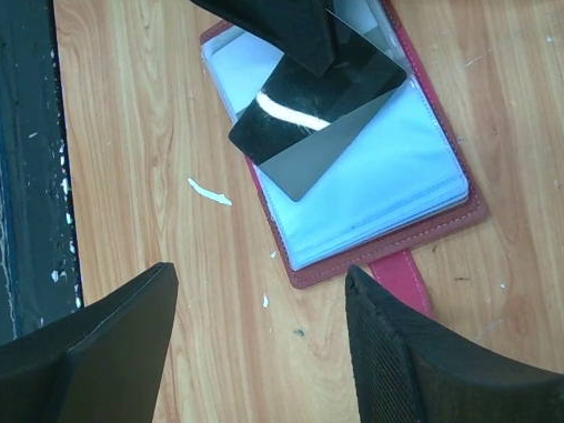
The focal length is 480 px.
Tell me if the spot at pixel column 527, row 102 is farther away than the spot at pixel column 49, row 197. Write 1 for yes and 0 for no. 0
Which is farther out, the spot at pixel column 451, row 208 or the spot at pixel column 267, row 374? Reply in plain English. The spot at pixel column 267, row 374 lies farther out.
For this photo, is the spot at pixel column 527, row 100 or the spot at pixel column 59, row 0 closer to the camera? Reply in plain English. the spot at pixel column 527, row 100
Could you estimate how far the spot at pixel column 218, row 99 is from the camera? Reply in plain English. Estimated at 281 millimeters.
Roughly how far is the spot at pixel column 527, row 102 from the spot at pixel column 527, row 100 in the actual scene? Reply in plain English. Roughly 1 millimeter in a straight line.
